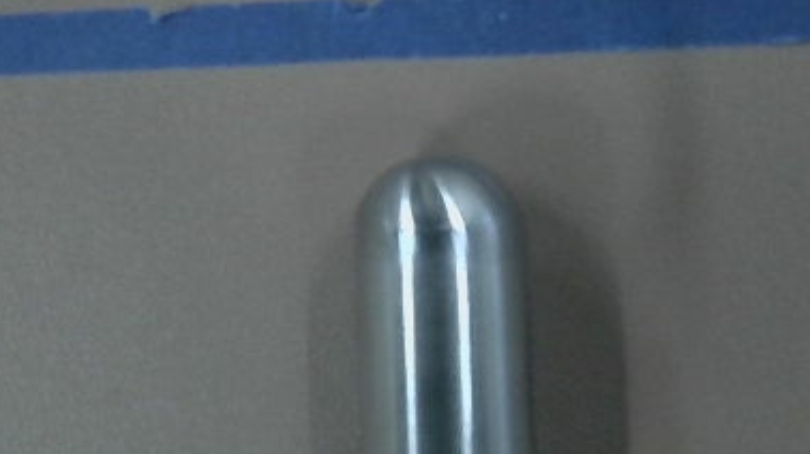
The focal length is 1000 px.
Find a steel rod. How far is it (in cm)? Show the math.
Pixel: (442, 401)
Edges: (367, 389), (528, 386)
Size in the image = sqrt((528 - 367)^2 + (389 - 386)^2) = 161 px
Real size ≈ 2.3 cm
Distance = focal length * real size / size in the image = 1000 * 2.3 / 161 = 14.3 cm
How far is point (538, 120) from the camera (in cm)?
15.0
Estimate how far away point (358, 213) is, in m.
0.151
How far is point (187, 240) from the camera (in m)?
0.159
